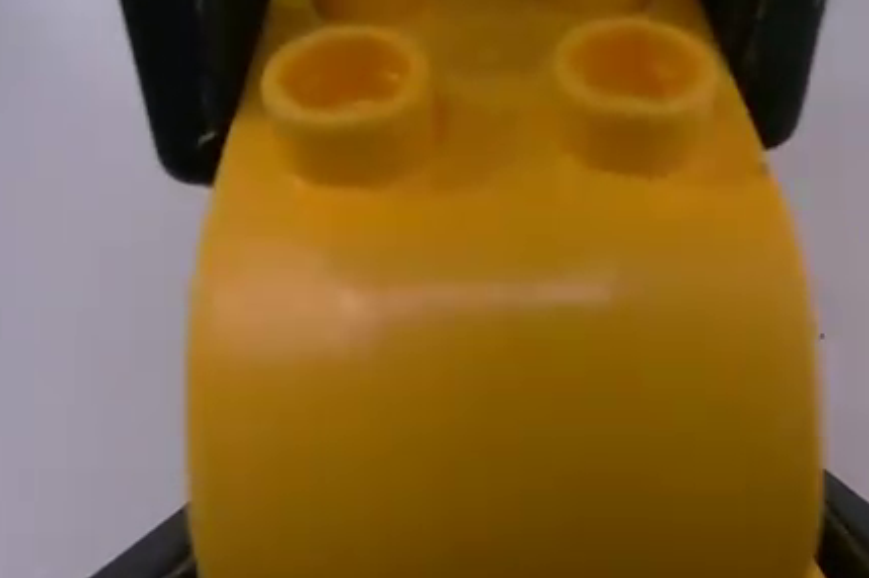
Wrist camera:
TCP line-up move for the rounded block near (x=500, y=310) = 0 cm left; 5 cm up
